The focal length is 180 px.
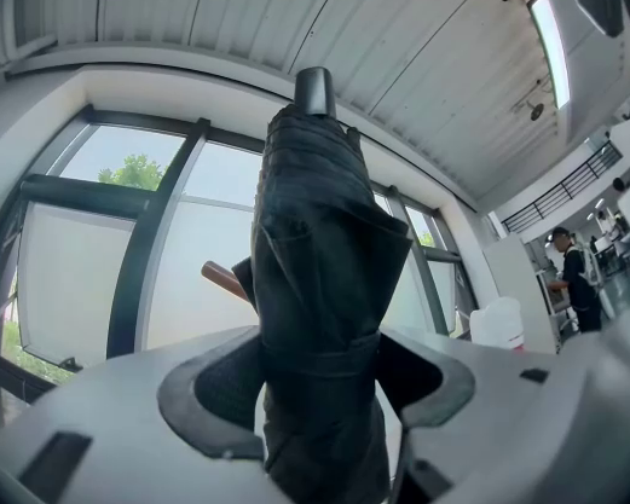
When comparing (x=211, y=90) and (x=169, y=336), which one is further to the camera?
(x=211, y=90)

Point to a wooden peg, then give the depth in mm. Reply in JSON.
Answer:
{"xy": [223, 278], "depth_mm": 169}

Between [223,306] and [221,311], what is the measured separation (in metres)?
0.020

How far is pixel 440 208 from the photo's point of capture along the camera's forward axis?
195.4cm

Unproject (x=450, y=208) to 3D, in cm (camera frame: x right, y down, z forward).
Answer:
(161.6, -48.8, 183.1)

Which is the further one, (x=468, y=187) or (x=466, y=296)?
(x=468, y=187)

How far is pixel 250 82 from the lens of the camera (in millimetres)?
795

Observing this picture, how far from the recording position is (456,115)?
1141mm

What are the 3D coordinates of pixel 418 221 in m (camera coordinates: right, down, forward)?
(1.140, -0.315, 1.813)

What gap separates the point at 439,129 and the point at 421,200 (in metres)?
0.774

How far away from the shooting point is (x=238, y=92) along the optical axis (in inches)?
30.18

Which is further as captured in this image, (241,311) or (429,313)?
(429,313)

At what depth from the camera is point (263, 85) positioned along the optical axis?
2.686 feet

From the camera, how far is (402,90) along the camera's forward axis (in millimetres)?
1003

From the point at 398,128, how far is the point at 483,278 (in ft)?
5.643

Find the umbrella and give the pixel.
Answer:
(316, 285)

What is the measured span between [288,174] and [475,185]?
10.527 ft

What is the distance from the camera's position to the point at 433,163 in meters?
1.561

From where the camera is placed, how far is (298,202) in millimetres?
78
